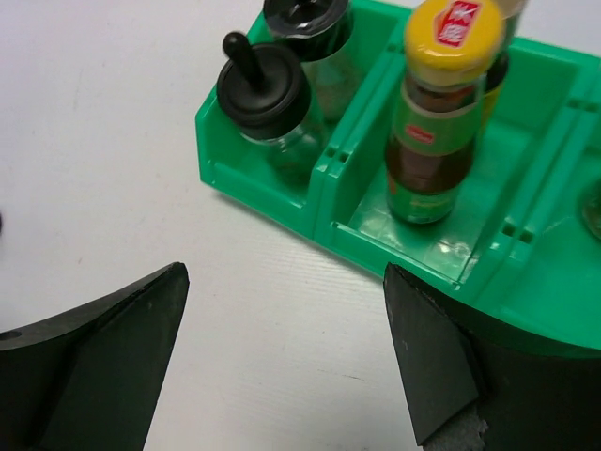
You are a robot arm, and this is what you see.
Q: Where along the depth axis is the point at x=378, y=190, counting from the camera?
A: About 31.5 centimetres
Q: Given the yellow-capped bottle at x=434, y=122 and the point at x=464, y=422, return the one closer to the camera.
A: The point at x=464, y=422
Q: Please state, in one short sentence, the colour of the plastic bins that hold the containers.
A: The plastic bins are green.
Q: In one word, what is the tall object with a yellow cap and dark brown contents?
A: Bottle
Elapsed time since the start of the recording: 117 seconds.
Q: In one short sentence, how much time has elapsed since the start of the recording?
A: The elapsed time is 117 seconds.
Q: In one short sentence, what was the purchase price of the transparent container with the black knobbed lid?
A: The price of the container cannot be determined from the photo.
